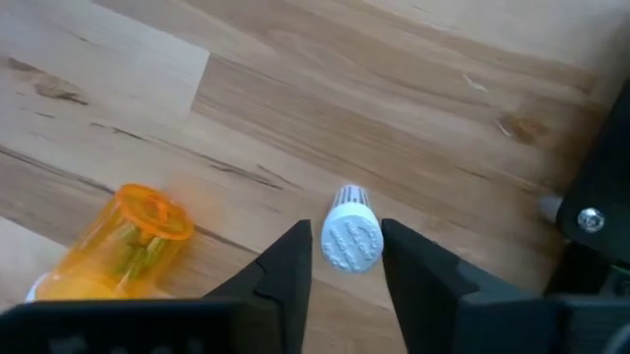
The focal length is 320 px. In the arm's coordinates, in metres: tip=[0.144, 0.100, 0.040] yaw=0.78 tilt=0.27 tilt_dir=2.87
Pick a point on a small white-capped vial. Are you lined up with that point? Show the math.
Small white-capped vial: at (351, 239)
Going straight down, the gripper lands at: (351, 232)
Gap right in the picture ≈ 0.001 m
Gap up in the picture ≈ 0.002 m
Picture right, in the arm's axes = (cos(yaw), sin(yaw)) = (cos(0.78), sin(0.78)) = (0.711, 0.703)
Picture up, in the arm's axes = (-sin(yaw), cos(yaw)) = (-0.703, 0.711)
Move = gap right × picture right + gap up × picture up = 0.001 × (0.711, 0.703) + 0.002 × (-0.703, 0.711) = (-0.001, 0.002) m
Target = tip + move = (0.144, 0.100) + (-0.001, 0.002) = (0.143, 0.102) m
Length of the move = √((-0.001)² + 0.002²) = 0.002 m
Lined up (within 0.02 m)? 0.002 < 0.02, so yes
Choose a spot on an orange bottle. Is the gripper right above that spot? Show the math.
Orange bottle: at (133, 245)
Going straight down, the gripper lands at: (351, 232)
Gap right in the picture ≈ -0.109 m
Gap up in the picture ≈ -0.020 m
Picture right, in the arm's axes = (cos(yaw), sin(yaw)) = (cos(0.78), sin(0.78)) = (0.711, 0.703)
Picture up, in the arm's axes = (-sin(yaw), cos(yaw)) = (-0.703, 0.711)
Move = gap right × picture right + gap up × picture up = -0.109 × (0.711, 0.703) + (-0.020) × (-0.703, 0.711) = (-0.063, -0.091) m
Target = tip + move = (0.144, 0.100) + (-0.063, -0.091) = (0.081, 0.009) m
Length of the move = √((-0.063)² + (-0.091)²) = 0.111 m
Lined up (within 0.02 m)? 0.111 ≥ 0.02, so no
